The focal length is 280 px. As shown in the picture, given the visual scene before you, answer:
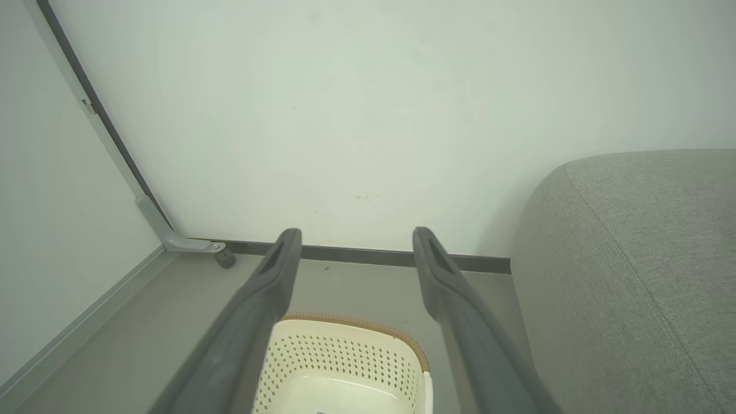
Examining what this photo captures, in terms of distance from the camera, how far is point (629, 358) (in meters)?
0.21

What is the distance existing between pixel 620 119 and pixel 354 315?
0.60 m

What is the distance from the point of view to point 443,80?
0.47 meters

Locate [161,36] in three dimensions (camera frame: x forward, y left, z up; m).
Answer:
(0.537, 0.418, 0.386)

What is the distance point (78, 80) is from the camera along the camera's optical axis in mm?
615

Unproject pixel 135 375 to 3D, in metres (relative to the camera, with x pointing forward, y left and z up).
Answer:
(0.589, 0.514, -0.321)

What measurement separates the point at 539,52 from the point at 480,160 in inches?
7.25

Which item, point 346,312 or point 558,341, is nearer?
point 558,341

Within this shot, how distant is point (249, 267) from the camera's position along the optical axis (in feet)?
2.72

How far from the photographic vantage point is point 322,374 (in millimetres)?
528

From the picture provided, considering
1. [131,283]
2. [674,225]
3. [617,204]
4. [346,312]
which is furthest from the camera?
[131,283]

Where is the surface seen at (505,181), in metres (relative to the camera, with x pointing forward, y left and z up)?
(0.537, -0.259, 0.092)

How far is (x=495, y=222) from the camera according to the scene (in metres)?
0.60

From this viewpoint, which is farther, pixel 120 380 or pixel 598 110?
pixel 120 380

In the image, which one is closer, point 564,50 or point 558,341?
point 558,341

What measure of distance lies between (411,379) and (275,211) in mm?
527

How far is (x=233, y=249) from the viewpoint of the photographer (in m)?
0.89

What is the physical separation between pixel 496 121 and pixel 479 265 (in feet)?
1.10

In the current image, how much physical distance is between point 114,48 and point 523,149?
87.2cm

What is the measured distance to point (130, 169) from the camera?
74.4 cm

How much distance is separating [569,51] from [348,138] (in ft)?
1.26

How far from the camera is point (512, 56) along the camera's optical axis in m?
0.42

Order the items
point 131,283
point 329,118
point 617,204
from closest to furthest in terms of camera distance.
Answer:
1. point 617,204
2. point 329,118
3. point 131,283
